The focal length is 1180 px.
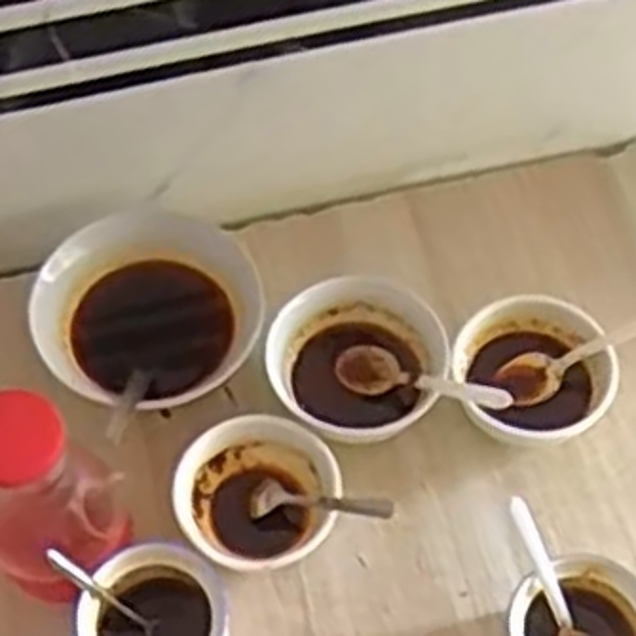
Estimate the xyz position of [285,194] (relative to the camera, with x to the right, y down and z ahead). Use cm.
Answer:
(-2.3, -8.6, 84.4)

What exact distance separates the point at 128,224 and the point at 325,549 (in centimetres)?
25.0

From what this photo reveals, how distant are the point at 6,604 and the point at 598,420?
15.20 inches

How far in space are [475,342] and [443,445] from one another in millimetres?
69

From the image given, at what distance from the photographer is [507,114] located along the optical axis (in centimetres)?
82.5

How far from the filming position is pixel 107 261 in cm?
79.5

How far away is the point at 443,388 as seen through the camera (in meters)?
0.705

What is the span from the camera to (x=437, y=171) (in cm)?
86.1

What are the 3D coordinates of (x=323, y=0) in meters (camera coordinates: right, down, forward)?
(0.003, -0.180, 0.700)

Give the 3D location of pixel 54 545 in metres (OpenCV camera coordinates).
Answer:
(-0.148, 0.128, 0.653)

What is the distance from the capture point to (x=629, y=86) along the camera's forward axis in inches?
32.67

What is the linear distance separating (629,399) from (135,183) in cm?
35.7

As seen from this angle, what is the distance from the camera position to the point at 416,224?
88.5 centimetres

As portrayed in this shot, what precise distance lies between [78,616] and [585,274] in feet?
1.511

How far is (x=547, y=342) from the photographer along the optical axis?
0.766 meters

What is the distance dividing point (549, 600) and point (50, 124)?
0.414 meters

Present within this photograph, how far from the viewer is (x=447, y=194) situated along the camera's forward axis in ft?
2.877

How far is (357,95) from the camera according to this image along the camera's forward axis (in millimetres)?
777
